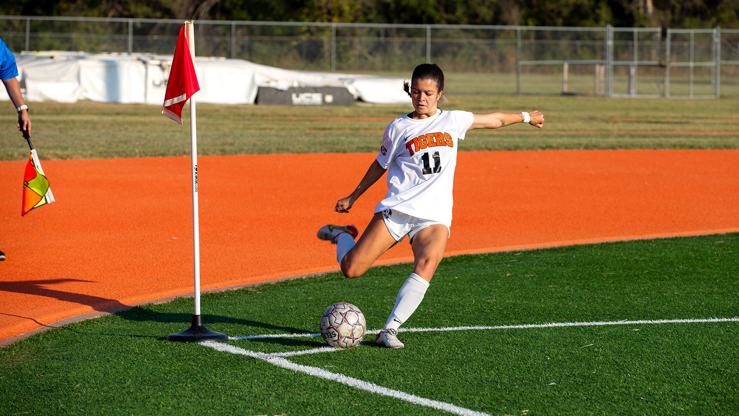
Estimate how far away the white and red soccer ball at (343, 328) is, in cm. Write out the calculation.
Opposite edges: (319, 325), (366, 325)
Actual span ≈ 29.6 cm
Span in pixels = 366 − 319 = 47 px
Focal length ≈ 1510 px
Distance from the camera = focal length × actual span / span in pixels = 1510 × 29.6 / 47 = 951.0 cm
